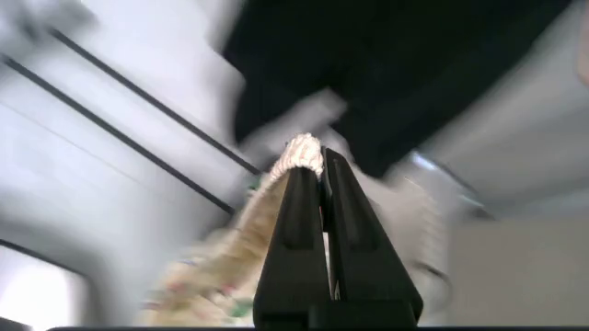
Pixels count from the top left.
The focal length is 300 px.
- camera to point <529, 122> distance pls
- 124.5 cm
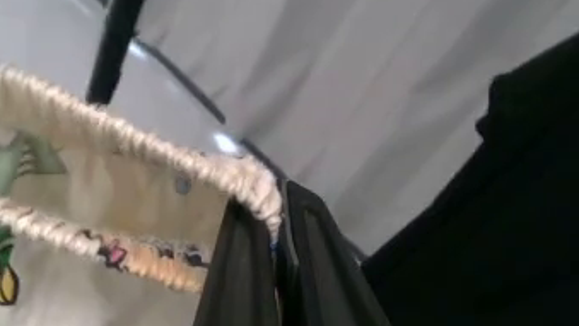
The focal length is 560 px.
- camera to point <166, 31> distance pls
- 174.8 cm
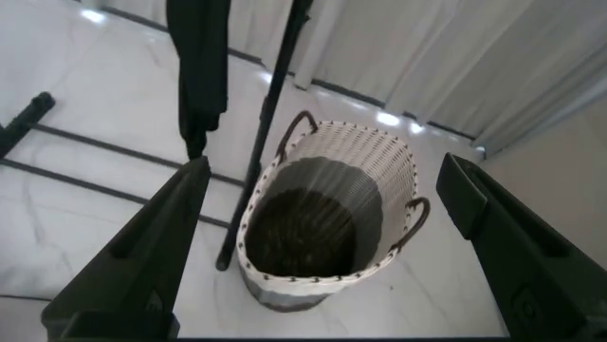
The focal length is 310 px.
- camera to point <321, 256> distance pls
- 100.7 cm
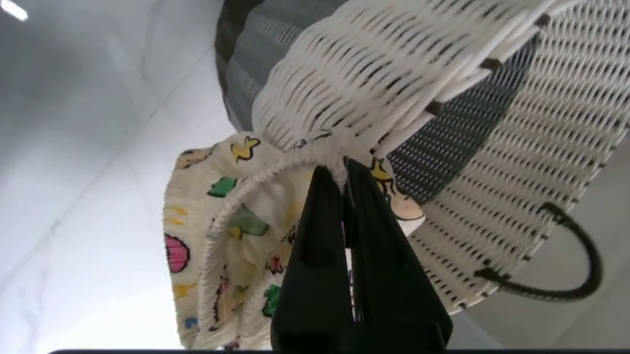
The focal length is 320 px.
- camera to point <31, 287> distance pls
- 54.9 cm
